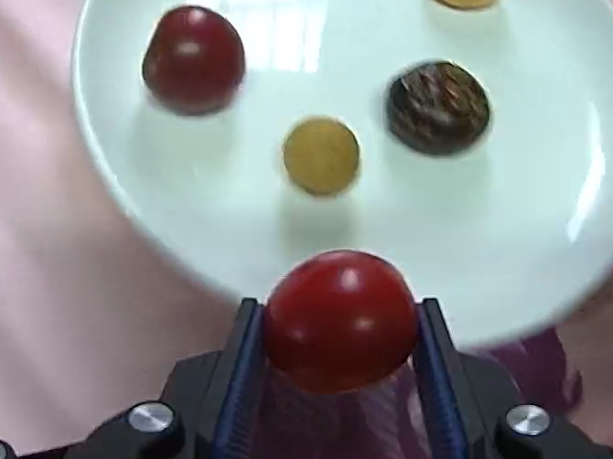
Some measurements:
Is the dark fruit near (x=437, y=105) narrow enough to fit between gripper fingers that open to 0.09m?
1) Yes
2) No

1

Would the dark fruit near (x=437, y=105) need to be nudged right or left to be horizontally centred in the image?
1) left
2) right

1

